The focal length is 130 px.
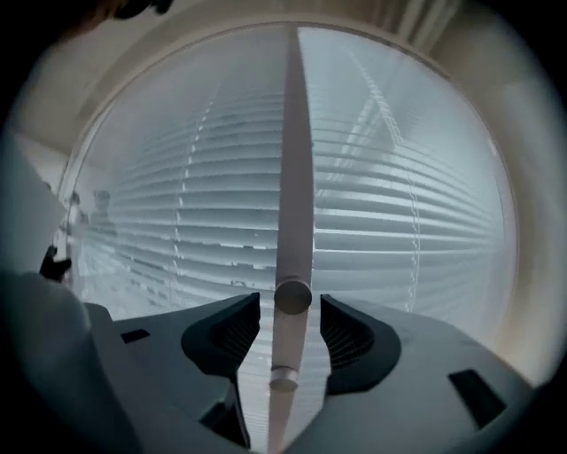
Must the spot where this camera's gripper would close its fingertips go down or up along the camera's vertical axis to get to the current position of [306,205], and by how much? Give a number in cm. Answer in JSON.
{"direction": "up", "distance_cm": 7.2}

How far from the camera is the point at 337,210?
0.146m

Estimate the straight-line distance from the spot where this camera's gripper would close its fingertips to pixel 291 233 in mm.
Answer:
50

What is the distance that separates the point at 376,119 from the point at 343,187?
0.514 feet

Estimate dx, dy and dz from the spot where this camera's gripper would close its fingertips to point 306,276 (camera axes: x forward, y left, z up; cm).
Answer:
(0.4, -2.5, 1.0)

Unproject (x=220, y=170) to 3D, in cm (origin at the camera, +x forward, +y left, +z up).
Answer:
(15.5, 8.4, 7.1)

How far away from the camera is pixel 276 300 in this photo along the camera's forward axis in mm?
98

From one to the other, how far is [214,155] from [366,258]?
231 millimetres

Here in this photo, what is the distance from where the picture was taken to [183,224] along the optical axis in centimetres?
15.1

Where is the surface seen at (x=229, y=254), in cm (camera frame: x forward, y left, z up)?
(14.5, 6.5, -3.2)

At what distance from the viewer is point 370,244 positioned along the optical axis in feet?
0.456

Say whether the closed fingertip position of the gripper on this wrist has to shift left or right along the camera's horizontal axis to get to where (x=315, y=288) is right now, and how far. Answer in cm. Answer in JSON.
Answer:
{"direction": "right", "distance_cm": 4.0}

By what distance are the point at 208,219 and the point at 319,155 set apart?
15.9cm

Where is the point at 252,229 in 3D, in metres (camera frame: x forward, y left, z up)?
(0.146, 0.036, -0.003)

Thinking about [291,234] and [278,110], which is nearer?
[291,234]

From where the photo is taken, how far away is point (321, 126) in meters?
0.163

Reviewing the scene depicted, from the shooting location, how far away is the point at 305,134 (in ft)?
0.409

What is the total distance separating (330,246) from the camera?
0.142 metres

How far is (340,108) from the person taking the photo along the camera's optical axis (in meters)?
0.166

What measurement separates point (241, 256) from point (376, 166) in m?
0.206

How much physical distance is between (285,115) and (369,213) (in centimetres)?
15.2

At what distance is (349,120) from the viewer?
6.41 inches

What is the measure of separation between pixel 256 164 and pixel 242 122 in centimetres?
8.1

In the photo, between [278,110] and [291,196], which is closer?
[291,196]
